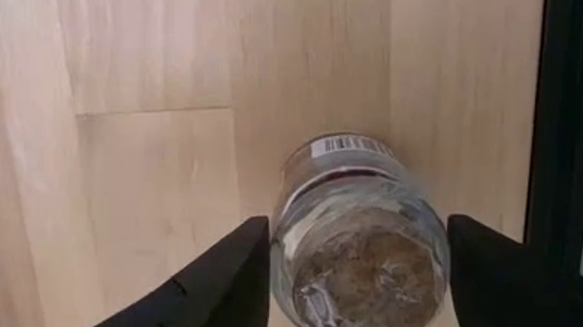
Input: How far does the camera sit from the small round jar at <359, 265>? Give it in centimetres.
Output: around 8.8 centimetres
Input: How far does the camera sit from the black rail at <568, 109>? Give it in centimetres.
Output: around 13.8 centimetres
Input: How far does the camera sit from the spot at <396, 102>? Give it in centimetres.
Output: around 14.0 centimetres
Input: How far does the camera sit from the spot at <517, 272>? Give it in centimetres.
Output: around 7.5 centimetres
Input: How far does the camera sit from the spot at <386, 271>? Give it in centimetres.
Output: around 8.8 centimetres
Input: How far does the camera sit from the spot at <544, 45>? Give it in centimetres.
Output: around 13.4 centimetres
